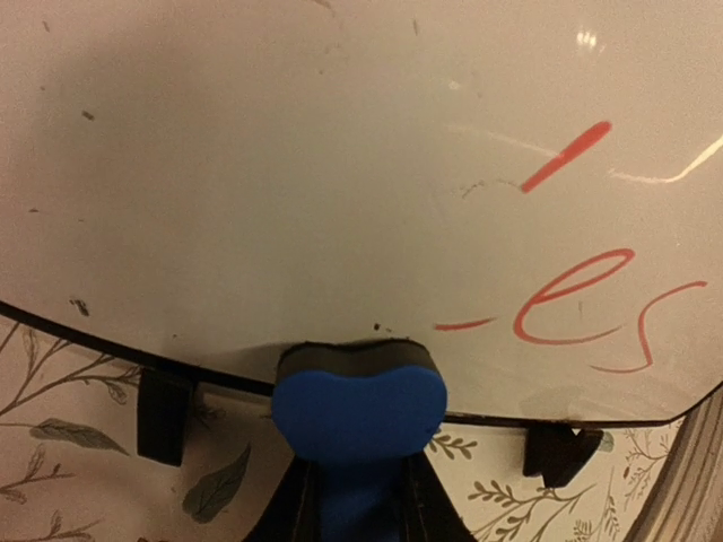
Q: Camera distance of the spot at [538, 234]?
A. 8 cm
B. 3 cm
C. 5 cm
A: A.
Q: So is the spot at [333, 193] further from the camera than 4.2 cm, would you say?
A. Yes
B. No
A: A.
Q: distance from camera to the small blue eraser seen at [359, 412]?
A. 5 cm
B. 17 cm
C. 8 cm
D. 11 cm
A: C.
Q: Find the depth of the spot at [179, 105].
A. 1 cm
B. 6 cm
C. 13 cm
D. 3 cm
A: B.
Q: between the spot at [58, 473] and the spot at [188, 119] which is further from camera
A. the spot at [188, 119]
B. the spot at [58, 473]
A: B.
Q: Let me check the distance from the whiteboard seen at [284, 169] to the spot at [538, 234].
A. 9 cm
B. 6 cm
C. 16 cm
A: B.
